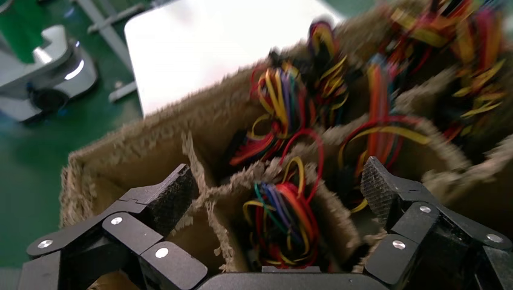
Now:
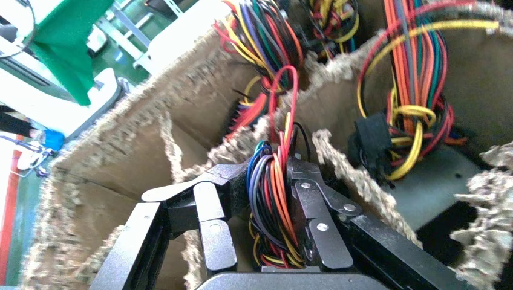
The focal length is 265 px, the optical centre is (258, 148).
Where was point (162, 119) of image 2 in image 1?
[185, 137]
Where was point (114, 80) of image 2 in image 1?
[64, 40]
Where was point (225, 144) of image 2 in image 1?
[244, 173]
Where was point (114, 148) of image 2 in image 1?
[133, 152]
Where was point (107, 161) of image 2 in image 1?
[123, 161]
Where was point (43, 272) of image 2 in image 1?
hidden
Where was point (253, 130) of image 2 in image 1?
[265, 165]
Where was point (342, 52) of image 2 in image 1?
[331, 115]
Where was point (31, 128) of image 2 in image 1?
out of view
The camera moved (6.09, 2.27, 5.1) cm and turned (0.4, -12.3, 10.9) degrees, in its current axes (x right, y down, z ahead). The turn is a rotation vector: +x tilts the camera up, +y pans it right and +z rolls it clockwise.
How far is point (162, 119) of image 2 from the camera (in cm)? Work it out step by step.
In image 1: (185, 137)
Lens distortion: small
Corrected for the turn = (185, 137) rotated by (-0.4, 12.3, -10.9) degrees = (243, 147)
Shift in x = 243 − 162 = 81 px
Pixels from centre = 243 − 258 = -15 px
Depth = (focal length × move right − pixels from centre × move ahead) / shift = (265 × 6.09 − (-15) × 5.1) / 81 = (1613.85 − (-76.5)) / 81 = 1690.35 / 81 = 20.9 cm
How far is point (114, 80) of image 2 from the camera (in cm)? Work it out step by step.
In image 1: (64, 40)
Lens distortion: small
Corrected for the turn = (64, 40) rotated by (-0.4, 12.3, -10.9) degrees = (127, 84)
Shift in x = 127 − 114 = 13 px
Pixels from centre = 127 − 258 = -131 px
Depth = (focal length × move right − pixels from centre × move ahead) / shift = (265 × 6.09 − (-131) × 5.1) / 13 = (1613.85 − (-668.1)) / 13 = 2281.95 / 13 = 175.5 cm
